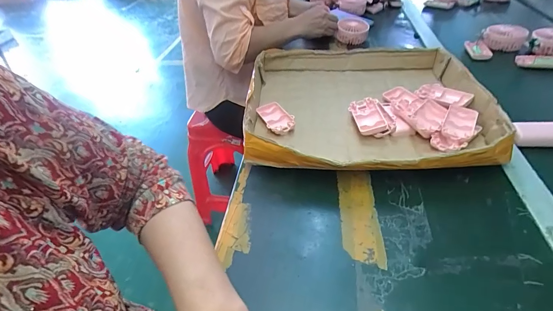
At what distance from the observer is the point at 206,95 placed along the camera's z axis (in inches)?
39.60

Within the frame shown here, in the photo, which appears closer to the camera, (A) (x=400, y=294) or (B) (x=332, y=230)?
(A) (x=400, y=294)

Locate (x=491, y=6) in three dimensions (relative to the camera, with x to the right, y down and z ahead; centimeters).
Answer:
(79.9, -55.4, 119.1)

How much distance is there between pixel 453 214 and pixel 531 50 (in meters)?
0.615

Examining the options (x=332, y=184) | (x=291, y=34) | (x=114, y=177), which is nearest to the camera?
(x=114, y=177)

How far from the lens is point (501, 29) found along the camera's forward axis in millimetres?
851

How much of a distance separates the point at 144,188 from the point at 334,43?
2.603 ft

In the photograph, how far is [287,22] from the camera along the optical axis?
876 millimetres

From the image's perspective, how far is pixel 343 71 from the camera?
0.766m

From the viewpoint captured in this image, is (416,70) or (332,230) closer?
(332,230)

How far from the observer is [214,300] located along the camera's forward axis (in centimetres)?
25.4

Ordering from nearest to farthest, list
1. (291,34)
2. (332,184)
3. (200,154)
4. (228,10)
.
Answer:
1. (332,184)
2. (228,10)
3. (291,34)
4. (200,154)

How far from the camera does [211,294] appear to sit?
0.840ft

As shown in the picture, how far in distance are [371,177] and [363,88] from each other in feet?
0.901

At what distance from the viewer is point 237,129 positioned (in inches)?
42.23

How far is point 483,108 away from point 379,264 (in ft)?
1.192

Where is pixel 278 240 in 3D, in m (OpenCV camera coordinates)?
(0.002, 0.108, 0.407)

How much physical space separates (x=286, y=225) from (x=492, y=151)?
0.297 metres

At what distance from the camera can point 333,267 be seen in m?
0.375

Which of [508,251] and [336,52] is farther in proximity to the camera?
[336,52]

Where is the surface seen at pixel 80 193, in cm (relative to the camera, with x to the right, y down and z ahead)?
(-15.1, 3.0, 24.7)

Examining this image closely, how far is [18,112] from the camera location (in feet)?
0.676

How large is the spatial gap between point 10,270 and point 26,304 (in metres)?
0.023
